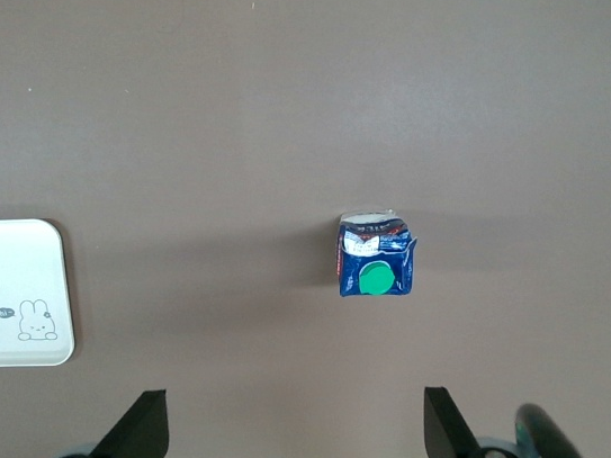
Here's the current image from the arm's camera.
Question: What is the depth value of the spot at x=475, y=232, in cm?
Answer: 59.0

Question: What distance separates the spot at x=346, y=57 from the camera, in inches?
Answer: 22.5

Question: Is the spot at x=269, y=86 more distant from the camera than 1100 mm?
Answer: No.

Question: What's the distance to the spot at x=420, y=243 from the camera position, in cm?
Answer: 59.8

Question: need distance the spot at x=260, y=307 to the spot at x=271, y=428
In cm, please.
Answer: 19.1

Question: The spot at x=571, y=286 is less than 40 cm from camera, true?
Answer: No.

